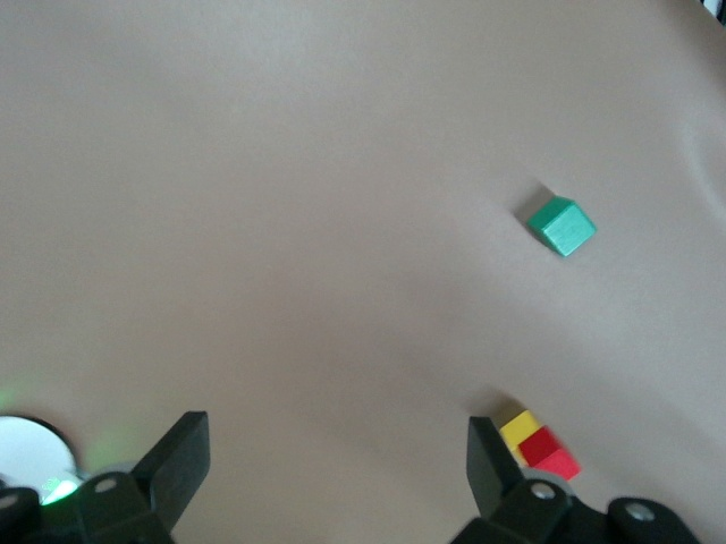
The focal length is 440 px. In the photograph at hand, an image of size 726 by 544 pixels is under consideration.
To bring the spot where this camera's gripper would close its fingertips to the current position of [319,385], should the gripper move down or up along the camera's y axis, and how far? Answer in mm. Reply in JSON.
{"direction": "down", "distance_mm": 91}

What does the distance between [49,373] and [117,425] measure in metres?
0.117

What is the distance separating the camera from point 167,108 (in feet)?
1.661

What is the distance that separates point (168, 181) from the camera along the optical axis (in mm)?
531

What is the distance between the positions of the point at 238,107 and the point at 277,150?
0.064 m

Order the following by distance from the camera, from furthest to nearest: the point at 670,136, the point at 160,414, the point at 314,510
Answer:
the point at 314,510 > the point at 160,414 > the point at 670,136

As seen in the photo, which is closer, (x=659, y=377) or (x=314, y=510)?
(x=659, y=377)

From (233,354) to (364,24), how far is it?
0.442 meters

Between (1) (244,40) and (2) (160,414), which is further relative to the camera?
(2) (160,414)

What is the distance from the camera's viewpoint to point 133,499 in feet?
0.326

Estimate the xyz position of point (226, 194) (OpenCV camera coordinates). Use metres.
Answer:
(-0.171, -0.101, 0.537)

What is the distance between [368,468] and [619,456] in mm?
386

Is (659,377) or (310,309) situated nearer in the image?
(310,309)

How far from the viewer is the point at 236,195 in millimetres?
538

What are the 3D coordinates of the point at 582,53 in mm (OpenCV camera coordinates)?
(246, -254, 496)

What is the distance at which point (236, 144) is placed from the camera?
0.520 meters

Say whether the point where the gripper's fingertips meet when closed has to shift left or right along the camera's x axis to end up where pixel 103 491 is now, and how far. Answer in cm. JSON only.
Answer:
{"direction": "left", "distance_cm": 5.1}

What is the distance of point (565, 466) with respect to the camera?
1.804 ft

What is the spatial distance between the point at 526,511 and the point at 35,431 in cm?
74.1

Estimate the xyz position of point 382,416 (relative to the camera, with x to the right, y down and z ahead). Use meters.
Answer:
(0.024, 0.203, 0.637)

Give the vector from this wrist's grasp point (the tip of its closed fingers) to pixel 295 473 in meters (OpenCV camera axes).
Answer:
(-0.097, 0.235, 0.498)

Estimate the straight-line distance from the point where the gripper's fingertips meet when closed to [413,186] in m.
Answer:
0.418

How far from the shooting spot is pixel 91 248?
55.3cm

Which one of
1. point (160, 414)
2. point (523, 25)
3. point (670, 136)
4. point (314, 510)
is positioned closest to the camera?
point (523, 25)

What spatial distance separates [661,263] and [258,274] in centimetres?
53.1

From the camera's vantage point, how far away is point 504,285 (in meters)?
0.581

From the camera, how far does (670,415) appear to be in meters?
0.648
